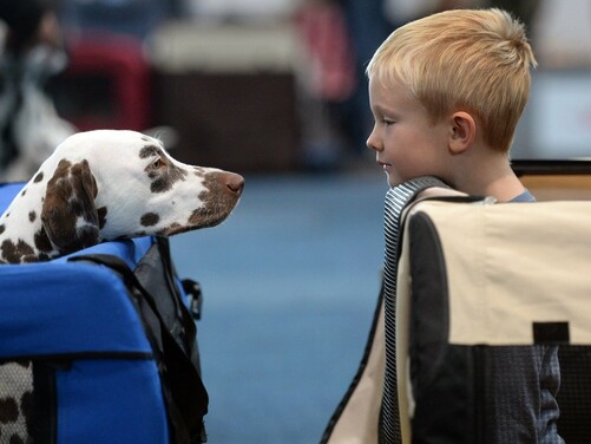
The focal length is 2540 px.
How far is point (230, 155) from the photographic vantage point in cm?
2586

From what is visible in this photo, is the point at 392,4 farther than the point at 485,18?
Yes

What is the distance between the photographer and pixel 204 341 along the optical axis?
36.9 feet

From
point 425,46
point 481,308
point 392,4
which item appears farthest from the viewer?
point 392,4

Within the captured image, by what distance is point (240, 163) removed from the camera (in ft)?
85.4

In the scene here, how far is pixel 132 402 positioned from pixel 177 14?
27.2 metres

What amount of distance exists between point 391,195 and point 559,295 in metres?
0.67

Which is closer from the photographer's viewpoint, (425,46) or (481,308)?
(481,308)

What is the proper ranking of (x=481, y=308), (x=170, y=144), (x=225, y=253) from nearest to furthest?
(x=481, y=308) < (x=225, y=253) < (x=170, y=144)

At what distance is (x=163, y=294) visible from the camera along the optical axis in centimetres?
549

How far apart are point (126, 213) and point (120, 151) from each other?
15 centimetres

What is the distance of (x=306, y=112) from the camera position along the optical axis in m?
27.7

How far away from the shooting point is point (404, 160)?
5.73 metres

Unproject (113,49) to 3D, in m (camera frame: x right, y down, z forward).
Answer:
(-1.85, -1.76, 25.85)

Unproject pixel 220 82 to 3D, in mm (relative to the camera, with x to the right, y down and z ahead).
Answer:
(-769, -1423, 25907)

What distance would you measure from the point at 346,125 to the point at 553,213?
81.0ft

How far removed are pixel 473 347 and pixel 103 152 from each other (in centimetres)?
152

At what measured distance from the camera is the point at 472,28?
5.70 m

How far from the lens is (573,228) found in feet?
15.7

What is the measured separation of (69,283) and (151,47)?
2375 cm

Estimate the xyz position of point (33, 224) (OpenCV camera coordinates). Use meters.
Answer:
(-0.59, 0.01, 5.71)

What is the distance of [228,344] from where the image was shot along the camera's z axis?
1118cm

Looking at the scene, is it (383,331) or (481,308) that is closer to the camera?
(481,308)
